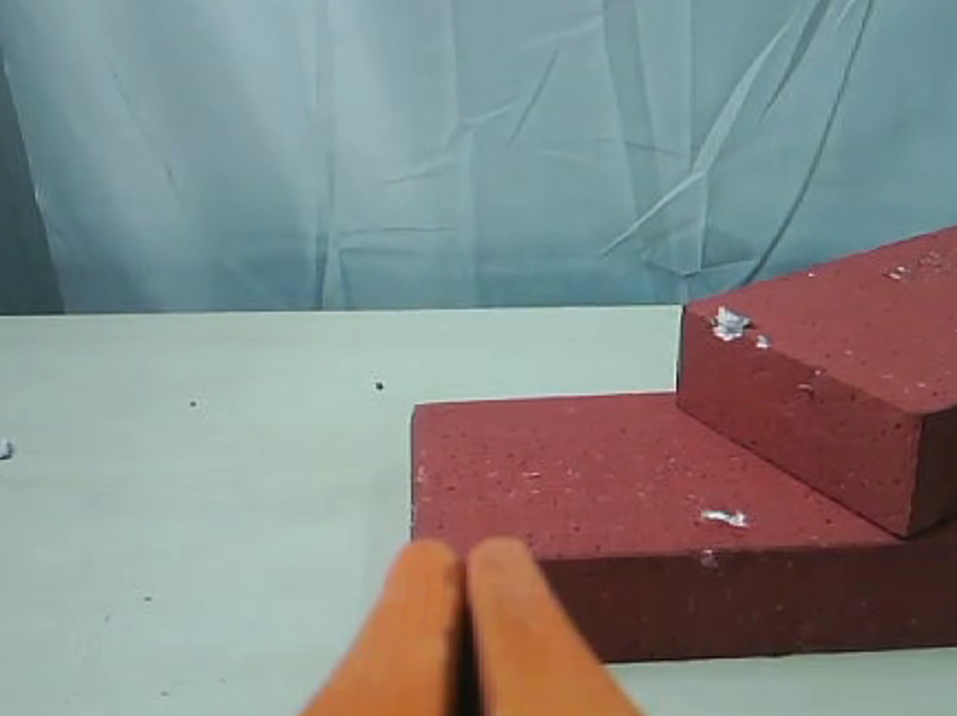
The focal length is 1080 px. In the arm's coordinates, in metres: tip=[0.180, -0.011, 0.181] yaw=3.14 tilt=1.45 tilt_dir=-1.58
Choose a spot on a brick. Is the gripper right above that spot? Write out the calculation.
Brick: pixel (619, 487)
Where the gripper would land: below the image
Error right in the image ~ 0.069 m
Error up in the image ~ 0.259 m
Image right, in the arm's axes = (cos(yaw), sin(yaw)) = (cos(3.14), sin(3.14)) = (-1.000, 0.002)
Image up, in the arm's axes = (-sin(yaw), cos(yaw)) = (-0.002, -1.000)
Move = error right * image right + error up * image up = 0.069 * (-1.000, 0.002) + 0.259 * (-0.002, -1.000) = (-0.070, -0.259) m
Goal = tip + move = (0.180, -0.011) + (-0.070, -0.259) = (0.110, -0.270) m
Length of the move = sqrt((-0.070)**2 + (-0.259)**2) = 0.268 m
Lined up (within 0.02 m)? 0.268 >= 0.02, so no
